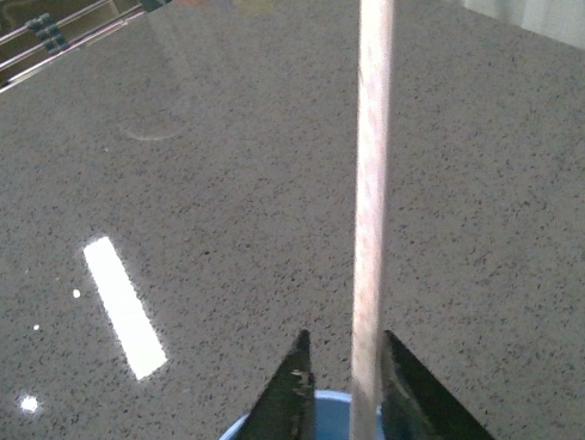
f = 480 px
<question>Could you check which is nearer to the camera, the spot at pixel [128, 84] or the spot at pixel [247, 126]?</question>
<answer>the spot at pixel [247, 126]</answer>
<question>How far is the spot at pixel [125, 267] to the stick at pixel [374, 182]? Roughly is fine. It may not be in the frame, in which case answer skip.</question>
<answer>12 inches</answer>
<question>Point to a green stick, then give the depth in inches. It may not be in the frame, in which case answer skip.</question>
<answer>skip</answer>
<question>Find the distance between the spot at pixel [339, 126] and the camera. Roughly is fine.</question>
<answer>16 inches</answer>
